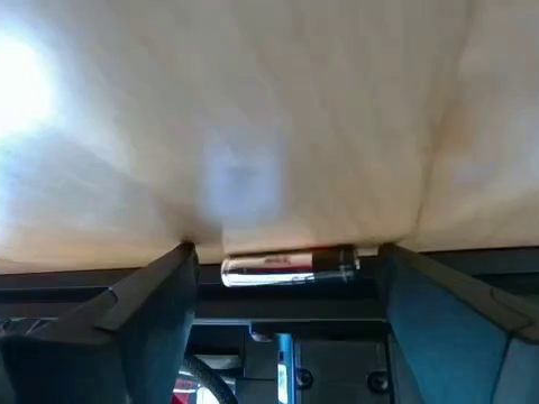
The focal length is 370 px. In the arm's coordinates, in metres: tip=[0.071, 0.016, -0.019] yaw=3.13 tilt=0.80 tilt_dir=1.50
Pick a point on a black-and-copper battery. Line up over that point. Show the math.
Black-and-copper battery: at (329, 264)
Going straight down, the gripper lands at: (289, 263)
Offset right in the picture ≈ 0.011 m
Offset up in the picture ≈ 0.002 m
Picture right, in the arm's axes = (cos(yaw), sin(yaw)) = (cos(3.13), sin(3.13)) = (-1.000, 0.012)
Picture up, in the arm's axes = (-sin(yaw), cos(yaw)) = (-0.012, -1.000)
Move = offset right × picture right + offset up × picture up = 0.011 × (-1.000, 0.012) + 0.002 × (-0.012, -1.000) = (-0.011, -0.002) m
New position = tip + move = (0.071, 0.016) + (-0.011, -0.002) = (0.060, 0.014) m
Length of the move = √((-0.011)² + (-0.002)²) = 0.011 m
Lined up to begin with (within 0.02 m)? 0.011 < 0.02, so yes
